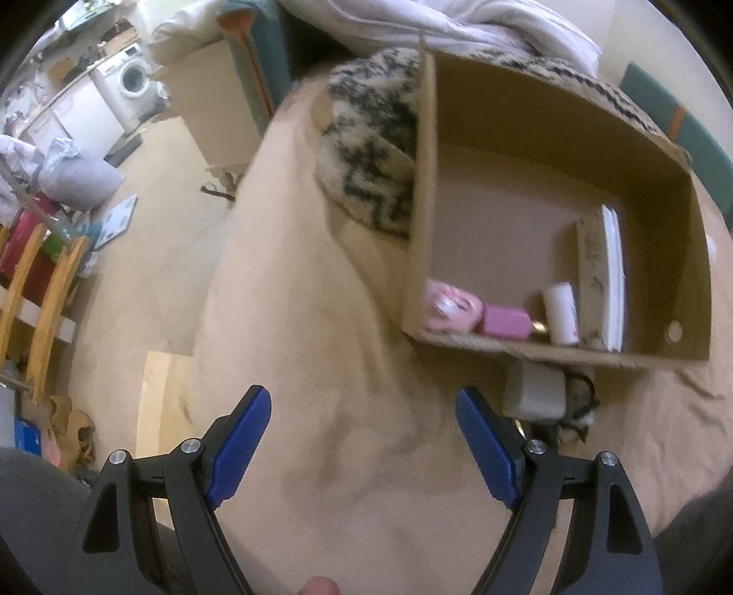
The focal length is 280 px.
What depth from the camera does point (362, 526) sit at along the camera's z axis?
0.505ft

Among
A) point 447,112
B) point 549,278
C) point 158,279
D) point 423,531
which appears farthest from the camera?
point 158,279

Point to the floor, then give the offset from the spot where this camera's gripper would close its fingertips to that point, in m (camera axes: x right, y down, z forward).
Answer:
(138,256), offset (-0.892, -0.252, 0.714)

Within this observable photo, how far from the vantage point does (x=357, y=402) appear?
7.38 inches

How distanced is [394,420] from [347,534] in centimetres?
9.2

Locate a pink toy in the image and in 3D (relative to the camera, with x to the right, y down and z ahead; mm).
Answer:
(447, 309), at (59, -1, 193)

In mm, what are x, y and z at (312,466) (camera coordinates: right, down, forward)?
(-35, 107, 171)

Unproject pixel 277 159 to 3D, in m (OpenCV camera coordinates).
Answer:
(-0.104, -0.186, 0.298)

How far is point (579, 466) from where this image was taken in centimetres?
5.8

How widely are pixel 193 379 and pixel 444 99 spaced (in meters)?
0.301

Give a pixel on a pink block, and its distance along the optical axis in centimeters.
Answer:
(504, 321), 19.6 centimeters

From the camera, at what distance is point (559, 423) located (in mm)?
156

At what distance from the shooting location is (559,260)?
0.678 feet

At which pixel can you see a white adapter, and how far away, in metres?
[536, 392], 0.163 metres

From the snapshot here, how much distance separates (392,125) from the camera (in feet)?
0.689

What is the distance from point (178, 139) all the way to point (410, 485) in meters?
1.863

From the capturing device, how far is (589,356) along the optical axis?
0.367ft

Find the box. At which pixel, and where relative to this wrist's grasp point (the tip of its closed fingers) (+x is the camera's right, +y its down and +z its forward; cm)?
(541, 115), offset (14.0, -18.9, 1.7)

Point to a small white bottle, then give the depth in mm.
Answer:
[561,311], 183 mm

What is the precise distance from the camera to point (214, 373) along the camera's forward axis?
201 millimetres

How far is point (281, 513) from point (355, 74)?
450 mm

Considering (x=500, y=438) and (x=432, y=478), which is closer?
(x=500, y=438)
